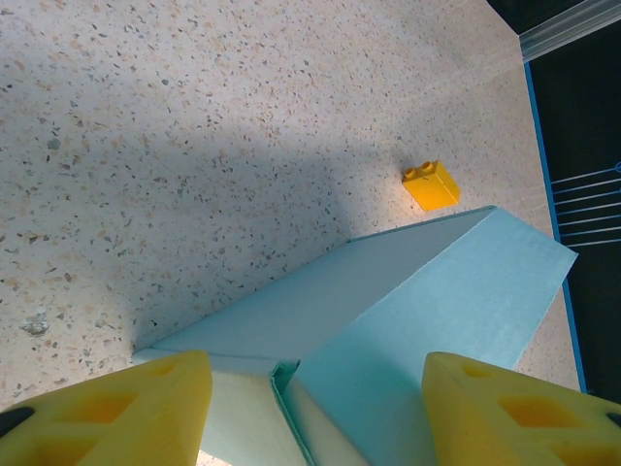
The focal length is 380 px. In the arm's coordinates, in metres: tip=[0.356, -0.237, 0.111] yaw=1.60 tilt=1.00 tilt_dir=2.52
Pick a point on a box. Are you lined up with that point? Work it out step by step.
Box: at (437, 291)
Spot straight below the gripper: (315, 371)
Error right in the picture: about 0.047 m
Error up in the picture: about 0.023 m
Picture right, in the arm's axes = (cos(yaw), sin(yaw)) = (cos(1.60), sin(1.60)) = (-0.029, 1.000)
Picture up, in the arm's axes = (-sin(yaw), cos(yaw)) = (-1.000, -0.029)
Move = error right * picture right + error up * picture up = 0.047 * (-0.029, 1.000) + 0.023 * (-1.000, -0.029) = (-0.024, 0.046) m
New position = tip + move = (0.356, -0.237) + (-0.024, 0.046) = (0.332, -0.191) m
Length of the move = sqrt((-0.024)^2 + 0.046^2) = 0.052 m
Lined up (within 0.02 m)? 0.052 >= 0.02, so no
